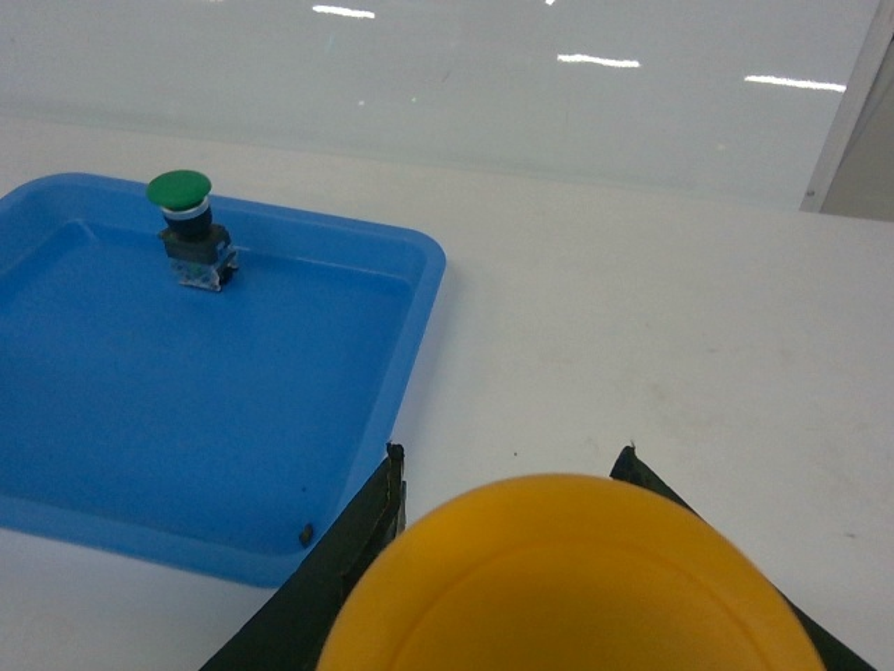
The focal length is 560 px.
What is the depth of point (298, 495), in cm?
28.8
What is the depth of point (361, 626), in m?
0.08
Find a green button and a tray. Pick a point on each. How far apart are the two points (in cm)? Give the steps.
Green button: at (178, 189), depth ≈ 34.2 cm
Tray: at (185, 425), depth ≈ 31.3 cm
Gap across the image ≈ 14.2 cm
Depth gap = 34.2 − 31.3 = 2.9 cm
Distance = √(gap across the image² + depth gap²) = √(14.2² + 2.9²) = 14.5 cm
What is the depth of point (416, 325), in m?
0.34
